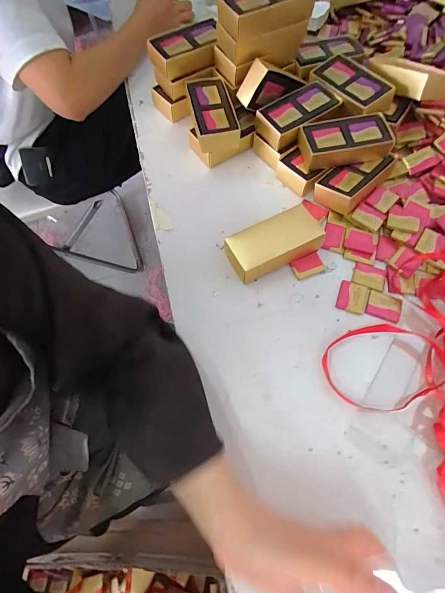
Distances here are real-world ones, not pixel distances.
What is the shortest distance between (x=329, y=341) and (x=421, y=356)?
0.363 feet

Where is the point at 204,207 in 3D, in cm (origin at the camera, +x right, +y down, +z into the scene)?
(-2.6, -12.9, 48.8)

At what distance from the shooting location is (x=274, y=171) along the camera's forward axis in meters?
0.50

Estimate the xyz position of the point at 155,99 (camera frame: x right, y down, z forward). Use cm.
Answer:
(-11.2, -32.8, 56.3)

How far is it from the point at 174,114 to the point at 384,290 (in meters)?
0.41

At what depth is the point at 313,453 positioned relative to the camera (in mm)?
344

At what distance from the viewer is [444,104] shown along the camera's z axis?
1.610 feet

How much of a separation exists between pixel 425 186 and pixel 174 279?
37.6 centimetres

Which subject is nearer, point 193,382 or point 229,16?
point 193,382

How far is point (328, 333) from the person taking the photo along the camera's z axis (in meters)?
0.40

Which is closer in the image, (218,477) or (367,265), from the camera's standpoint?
(218,477)

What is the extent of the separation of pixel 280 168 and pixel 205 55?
0.22 metres

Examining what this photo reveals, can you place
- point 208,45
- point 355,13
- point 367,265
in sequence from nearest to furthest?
point 367,265, point 208,45, point 355,13

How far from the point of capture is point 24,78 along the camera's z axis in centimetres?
52.6

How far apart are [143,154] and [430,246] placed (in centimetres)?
43.0

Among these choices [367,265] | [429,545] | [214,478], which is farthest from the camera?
[367,265]

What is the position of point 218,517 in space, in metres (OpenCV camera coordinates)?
(-0.003, 0.164, 0.252)

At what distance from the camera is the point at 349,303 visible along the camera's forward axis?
41.3 centimetres

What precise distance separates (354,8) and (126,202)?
1105mm

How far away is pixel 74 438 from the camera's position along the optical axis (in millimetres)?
362

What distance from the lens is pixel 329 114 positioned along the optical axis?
46.9 cm

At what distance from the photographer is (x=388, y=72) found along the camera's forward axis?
48.2 cm

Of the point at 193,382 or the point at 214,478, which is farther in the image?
the point at 193,382
